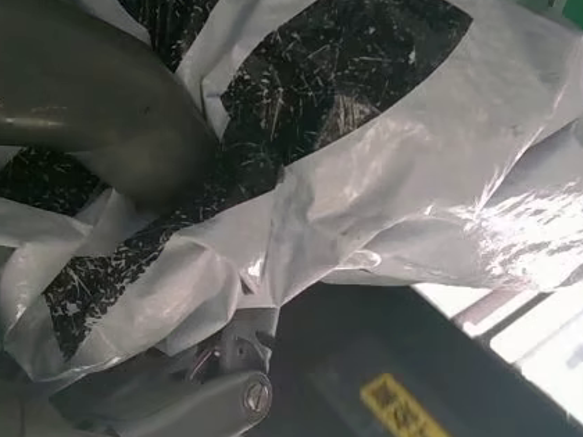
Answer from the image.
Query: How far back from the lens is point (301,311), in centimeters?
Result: 37.2
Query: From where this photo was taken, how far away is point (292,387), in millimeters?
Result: 339
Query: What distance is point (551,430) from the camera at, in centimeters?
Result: 32.1
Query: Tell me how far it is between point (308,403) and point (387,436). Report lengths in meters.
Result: 0.046
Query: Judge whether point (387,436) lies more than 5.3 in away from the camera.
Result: yes
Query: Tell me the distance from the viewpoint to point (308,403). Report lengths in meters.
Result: 0.333
